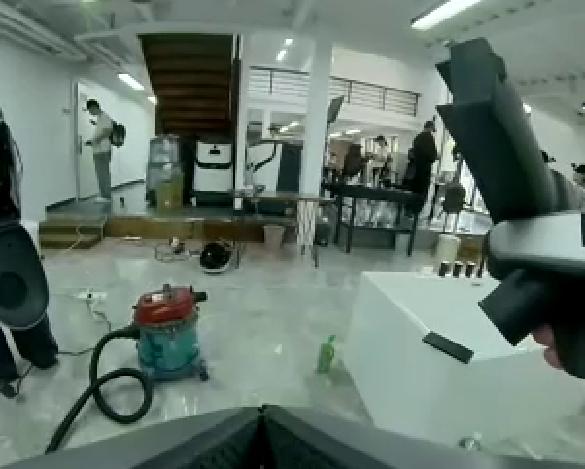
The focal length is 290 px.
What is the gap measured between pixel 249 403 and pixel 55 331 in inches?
55.20

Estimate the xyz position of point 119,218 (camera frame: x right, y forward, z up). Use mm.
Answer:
(-2219, 3430, 235)

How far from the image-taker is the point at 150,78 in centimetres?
401.2

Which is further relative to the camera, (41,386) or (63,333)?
(63,333)

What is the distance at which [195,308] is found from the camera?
1405 millimetres

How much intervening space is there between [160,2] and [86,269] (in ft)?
10.214

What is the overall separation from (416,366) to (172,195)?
12.954 ft

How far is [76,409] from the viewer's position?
96.4 centimetres

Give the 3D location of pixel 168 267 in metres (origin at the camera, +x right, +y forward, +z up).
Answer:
(-1.255, 2.799, -0.324)

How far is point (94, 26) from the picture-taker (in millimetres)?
2762

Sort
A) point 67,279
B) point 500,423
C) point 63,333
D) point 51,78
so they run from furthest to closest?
point 51,78
point 67,279
point 63,333
point 500,423

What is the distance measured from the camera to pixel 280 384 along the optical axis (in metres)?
1.450

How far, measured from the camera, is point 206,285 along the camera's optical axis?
2.528 meters

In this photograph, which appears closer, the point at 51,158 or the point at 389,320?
the point at 389,320

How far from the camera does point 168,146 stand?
4.222 metres

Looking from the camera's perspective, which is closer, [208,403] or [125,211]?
[208,403]

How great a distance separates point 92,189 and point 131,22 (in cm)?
297.9

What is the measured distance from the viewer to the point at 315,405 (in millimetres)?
1325

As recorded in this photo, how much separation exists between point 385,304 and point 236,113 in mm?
4077

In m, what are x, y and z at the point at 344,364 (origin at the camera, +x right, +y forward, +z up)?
(0.328, 1.670, -0.780)

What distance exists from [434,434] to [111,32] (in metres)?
4.668

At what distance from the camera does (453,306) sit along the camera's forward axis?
1280 mm

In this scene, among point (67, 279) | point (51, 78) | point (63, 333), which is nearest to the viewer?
point (63, 333)
